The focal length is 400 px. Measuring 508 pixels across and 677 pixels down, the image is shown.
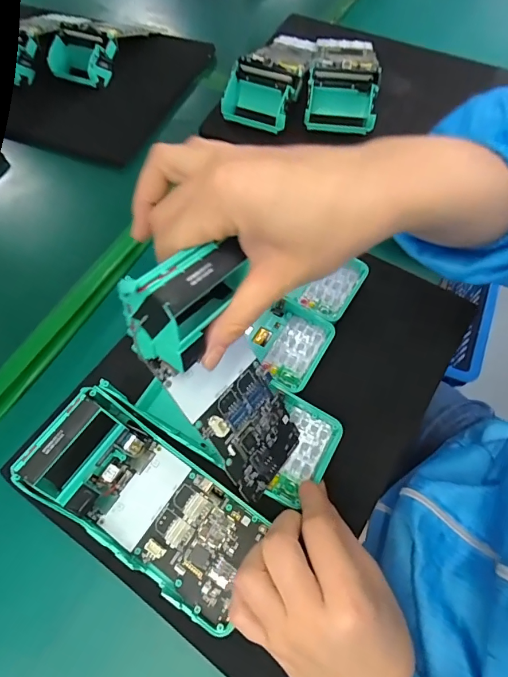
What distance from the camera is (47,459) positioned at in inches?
9.85

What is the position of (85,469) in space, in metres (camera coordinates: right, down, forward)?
(-0.111, 0.087, 0.264)

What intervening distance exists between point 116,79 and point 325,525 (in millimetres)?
557

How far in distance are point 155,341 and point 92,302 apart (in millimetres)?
213

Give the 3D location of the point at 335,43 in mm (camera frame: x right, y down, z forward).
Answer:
(99, -358, 484)

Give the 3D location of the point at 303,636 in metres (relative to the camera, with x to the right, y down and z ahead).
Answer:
(0.027, 0.163, 0.218)

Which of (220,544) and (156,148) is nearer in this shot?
(156,148)

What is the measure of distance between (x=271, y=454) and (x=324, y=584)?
0.288ft

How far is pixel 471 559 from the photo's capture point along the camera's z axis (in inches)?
11.79

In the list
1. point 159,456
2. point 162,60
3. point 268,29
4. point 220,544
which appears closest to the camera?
point 220,544

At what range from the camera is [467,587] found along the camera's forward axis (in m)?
0.287

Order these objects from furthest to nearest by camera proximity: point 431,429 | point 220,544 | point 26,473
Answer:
point 431,429
point 220,544
point 26,473

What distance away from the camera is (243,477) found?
268 mm

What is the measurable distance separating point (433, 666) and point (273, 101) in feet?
1.671

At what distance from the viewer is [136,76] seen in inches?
20.06

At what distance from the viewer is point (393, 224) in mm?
204

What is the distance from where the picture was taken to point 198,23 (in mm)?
1026

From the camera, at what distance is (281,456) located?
0.290 metres

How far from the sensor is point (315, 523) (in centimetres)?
23.7

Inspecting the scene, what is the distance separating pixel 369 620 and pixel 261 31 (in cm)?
102.4

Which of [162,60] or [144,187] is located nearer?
[144,187]

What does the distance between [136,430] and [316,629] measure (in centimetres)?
16.6
